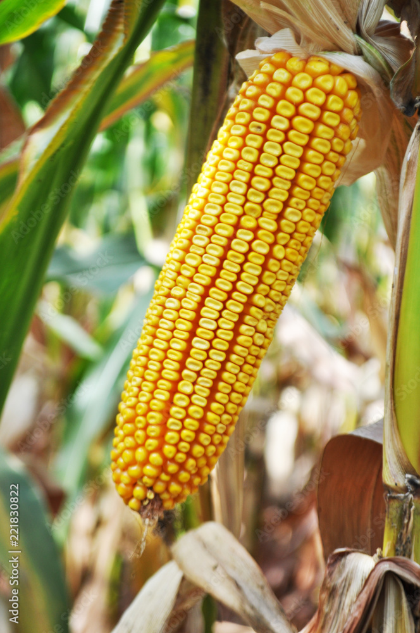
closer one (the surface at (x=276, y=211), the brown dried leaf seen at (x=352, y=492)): The surface at (x=276, y=211)
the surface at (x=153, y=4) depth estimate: 27 centimeters
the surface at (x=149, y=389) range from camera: 25 centimeters
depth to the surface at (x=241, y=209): 25 centimeters
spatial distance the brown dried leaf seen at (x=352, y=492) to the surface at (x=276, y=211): 13 centimeters
